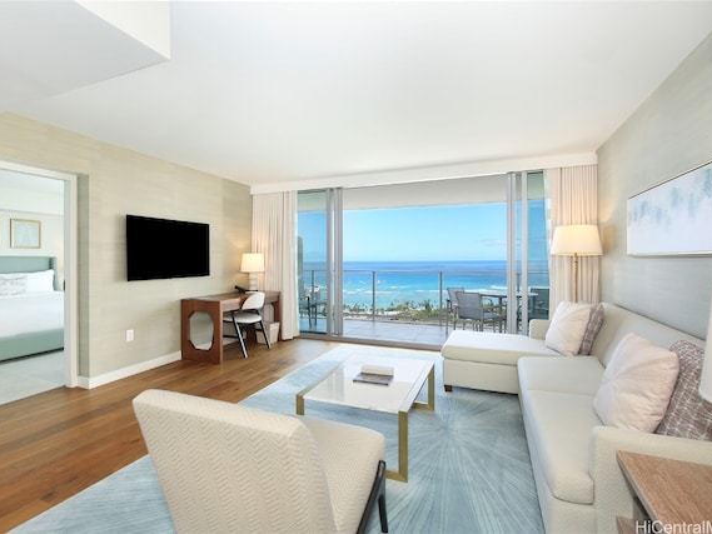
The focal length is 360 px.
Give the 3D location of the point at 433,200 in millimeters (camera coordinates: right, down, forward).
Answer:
(1283, -1114, 6092)

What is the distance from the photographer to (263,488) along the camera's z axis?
993mm

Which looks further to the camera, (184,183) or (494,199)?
(494,199)

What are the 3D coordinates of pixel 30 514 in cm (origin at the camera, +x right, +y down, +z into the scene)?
(-155, 118, 162)

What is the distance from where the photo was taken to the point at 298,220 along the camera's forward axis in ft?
17.9

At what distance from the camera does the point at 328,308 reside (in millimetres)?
5309

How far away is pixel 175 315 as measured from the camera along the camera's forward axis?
423 centimetres

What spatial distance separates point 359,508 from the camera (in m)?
1.30

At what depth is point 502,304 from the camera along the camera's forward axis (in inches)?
218

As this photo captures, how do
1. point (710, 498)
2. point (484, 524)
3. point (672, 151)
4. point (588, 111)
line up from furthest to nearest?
point (588, 111) → point (672, 151) → point (484, 524) → point (710, 498)

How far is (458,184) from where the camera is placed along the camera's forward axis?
5.93 m

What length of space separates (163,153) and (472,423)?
12.8 feet

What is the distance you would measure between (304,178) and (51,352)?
3.95 metres

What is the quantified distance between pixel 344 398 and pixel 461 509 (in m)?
0.83

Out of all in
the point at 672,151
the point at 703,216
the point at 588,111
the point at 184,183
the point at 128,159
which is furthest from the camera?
the point at 184,183

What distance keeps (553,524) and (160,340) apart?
3.97m

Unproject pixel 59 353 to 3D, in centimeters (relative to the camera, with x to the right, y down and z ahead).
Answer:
(-372, 108, 430)

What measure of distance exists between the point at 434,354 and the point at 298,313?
213cm

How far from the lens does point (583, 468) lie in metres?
1.43

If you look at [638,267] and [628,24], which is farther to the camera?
[638,267]

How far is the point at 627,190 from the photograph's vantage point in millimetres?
3147

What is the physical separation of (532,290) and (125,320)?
4541 millimetres

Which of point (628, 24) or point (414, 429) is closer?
point (628, 24)
